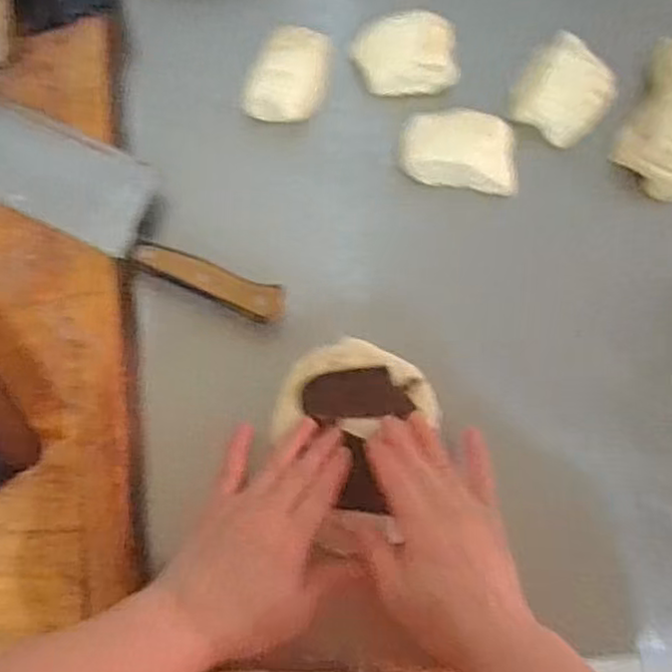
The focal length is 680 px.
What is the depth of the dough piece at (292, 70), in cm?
53.7
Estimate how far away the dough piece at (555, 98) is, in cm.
53.6
